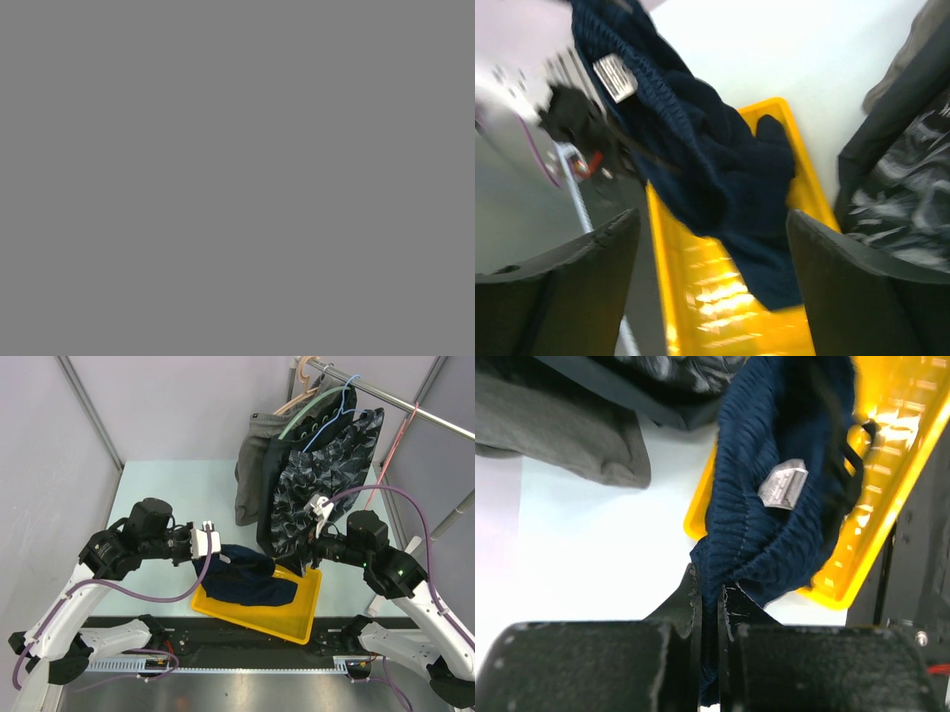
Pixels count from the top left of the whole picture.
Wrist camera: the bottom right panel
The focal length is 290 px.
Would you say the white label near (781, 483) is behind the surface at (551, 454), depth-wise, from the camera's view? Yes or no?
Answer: no
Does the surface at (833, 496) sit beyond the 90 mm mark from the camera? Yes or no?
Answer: yes
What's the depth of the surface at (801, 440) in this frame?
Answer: 15.4 cm
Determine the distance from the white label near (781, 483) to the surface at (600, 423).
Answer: 39.7 cm
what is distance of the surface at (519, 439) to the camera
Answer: 32.4 cm
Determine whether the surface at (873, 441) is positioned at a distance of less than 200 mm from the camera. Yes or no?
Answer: no
